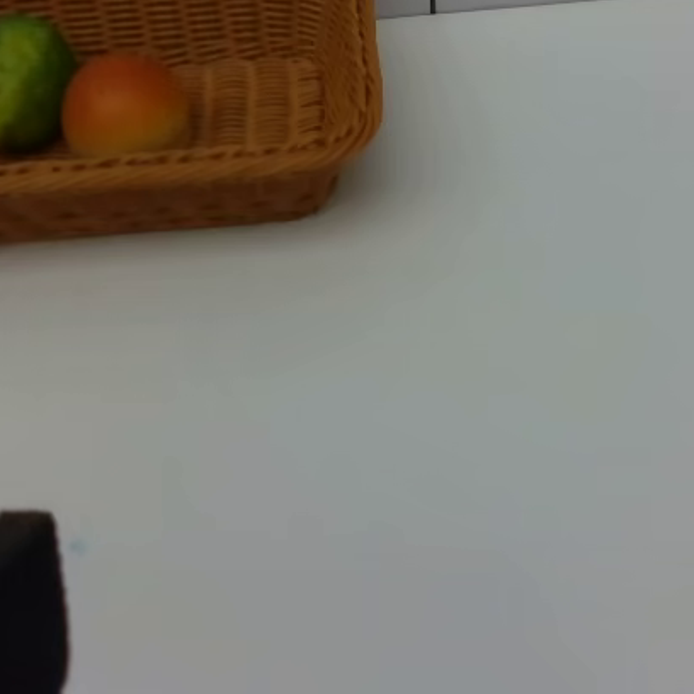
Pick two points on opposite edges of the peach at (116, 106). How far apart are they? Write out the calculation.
Real span ~ 6.2 cm
Edges: (63, 106), (189, 106)
Span in pixels = 189 - 63 = 126 px
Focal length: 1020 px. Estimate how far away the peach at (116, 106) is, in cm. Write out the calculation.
Distance from the camera = focal length * real span / span in pixels = 1020 * 6.2 / 126 = 50.2 cm
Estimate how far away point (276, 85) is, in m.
0.579
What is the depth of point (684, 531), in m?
0.388
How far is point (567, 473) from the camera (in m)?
0.408
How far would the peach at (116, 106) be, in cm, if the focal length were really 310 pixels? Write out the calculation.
Distance from the camera = focal length * real span / span in pixels = 310 * 6.2 / 126 = 15.3 cm
